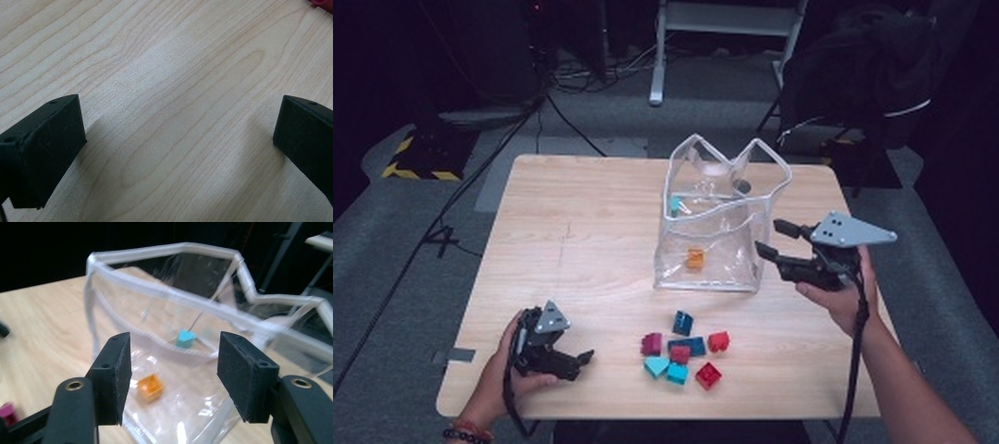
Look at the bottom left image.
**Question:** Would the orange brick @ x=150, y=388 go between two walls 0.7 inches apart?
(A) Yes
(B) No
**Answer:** B

